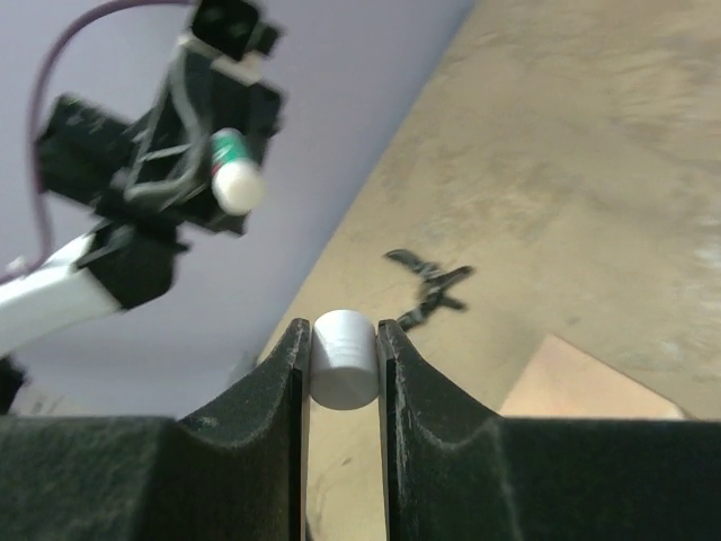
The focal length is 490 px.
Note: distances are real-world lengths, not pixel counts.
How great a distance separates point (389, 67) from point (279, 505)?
0.802 metres

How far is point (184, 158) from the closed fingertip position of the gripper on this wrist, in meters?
0.161

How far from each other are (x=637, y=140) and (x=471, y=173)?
0.648ft

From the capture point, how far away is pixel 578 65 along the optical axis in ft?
1.687

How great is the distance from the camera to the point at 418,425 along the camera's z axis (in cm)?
7.9

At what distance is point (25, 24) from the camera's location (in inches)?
24.02

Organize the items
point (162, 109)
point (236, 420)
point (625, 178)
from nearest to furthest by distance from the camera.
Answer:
point (236, 420), point (162, 109), point (625, 178)

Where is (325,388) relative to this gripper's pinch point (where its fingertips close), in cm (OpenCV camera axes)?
(-0.5, 0.2, -2.1)

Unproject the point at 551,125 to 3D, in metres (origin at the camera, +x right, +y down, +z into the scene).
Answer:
(0.198, -0.150, 0.512)

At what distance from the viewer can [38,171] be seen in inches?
13.36

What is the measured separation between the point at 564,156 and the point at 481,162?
0.383ft

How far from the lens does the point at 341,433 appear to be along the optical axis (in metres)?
0.596

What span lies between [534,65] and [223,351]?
0.679 meters

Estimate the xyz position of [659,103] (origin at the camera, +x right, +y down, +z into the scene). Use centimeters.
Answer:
(25.4, -14.2, 41.8)

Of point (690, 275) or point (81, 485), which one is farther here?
point (690, 275)

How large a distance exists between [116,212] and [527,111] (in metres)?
0.438

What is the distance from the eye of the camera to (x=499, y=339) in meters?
0.457

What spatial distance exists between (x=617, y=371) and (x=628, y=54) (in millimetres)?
306

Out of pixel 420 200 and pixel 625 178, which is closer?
pixel 625 178

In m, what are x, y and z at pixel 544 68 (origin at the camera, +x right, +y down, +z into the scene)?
(0.208, -0.229, 0.557)

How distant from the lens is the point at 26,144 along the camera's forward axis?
0.661 meters

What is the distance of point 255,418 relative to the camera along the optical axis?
8.4 centimetres

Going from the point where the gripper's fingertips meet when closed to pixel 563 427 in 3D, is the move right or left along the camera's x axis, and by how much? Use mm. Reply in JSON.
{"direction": "right", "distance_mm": 19}

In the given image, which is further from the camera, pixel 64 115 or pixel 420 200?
pixel 420 200

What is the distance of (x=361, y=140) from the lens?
0.820 metres

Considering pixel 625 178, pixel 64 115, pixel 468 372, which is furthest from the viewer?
pixel 468 372

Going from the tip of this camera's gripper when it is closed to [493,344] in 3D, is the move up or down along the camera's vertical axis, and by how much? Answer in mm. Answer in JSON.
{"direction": "down", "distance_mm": 41}
